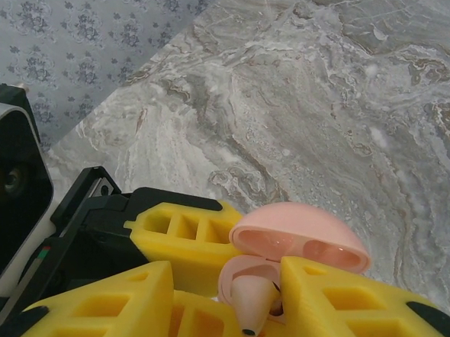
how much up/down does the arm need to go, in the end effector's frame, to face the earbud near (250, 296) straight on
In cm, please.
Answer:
0.5 cm down.
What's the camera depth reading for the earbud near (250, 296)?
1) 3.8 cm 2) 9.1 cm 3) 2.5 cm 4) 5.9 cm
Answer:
2
